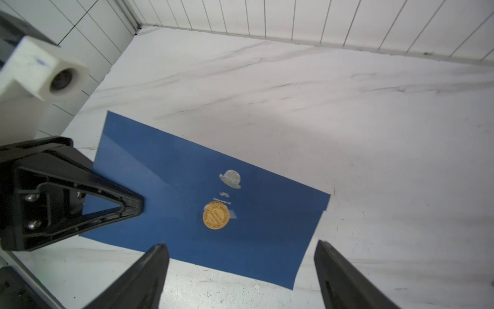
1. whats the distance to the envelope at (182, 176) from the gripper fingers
That's about 7.9 centimetres.
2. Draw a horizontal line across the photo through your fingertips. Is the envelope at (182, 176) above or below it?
The envelope at (182, 176) appears above the fingertips in the photo.
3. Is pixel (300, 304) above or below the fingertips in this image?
In the image, pixel (300, 304) is below the fingertips.
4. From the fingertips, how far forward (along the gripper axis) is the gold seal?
Roughly 5.2 centimetres ahead of the tips.
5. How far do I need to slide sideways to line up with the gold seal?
Roughly 2.5 centimetres to the left.
